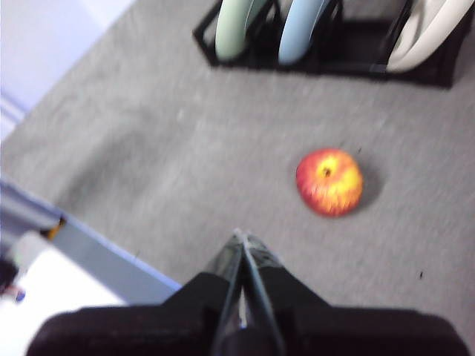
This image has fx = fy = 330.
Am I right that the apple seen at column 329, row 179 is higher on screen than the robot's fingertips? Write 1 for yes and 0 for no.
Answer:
1
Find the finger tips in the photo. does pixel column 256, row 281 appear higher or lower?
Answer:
lower
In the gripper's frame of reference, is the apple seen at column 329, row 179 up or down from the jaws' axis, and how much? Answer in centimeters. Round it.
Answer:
6 down
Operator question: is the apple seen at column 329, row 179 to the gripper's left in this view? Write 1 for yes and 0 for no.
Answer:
0
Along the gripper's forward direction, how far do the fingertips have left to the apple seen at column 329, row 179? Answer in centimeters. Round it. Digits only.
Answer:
21
